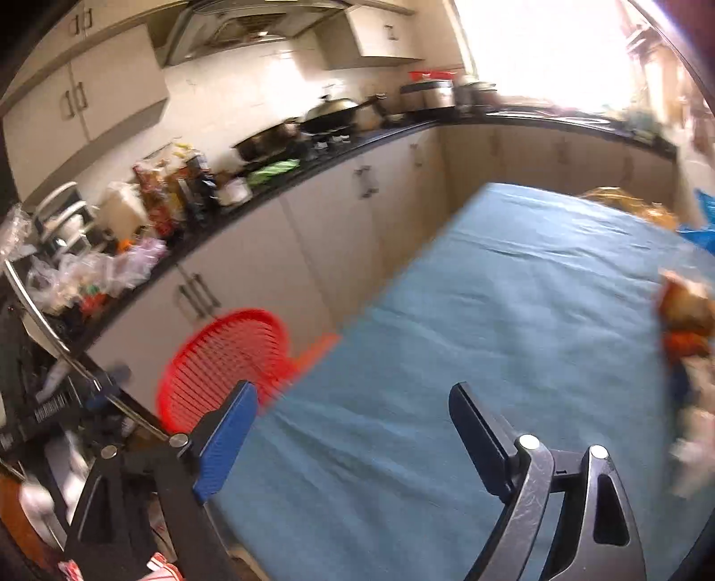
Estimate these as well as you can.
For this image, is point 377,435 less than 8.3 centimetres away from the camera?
no
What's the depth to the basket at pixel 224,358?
40.5 centimetres
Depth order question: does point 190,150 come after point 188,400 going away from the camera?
yes
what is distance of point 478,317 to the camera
25.8 centimetres
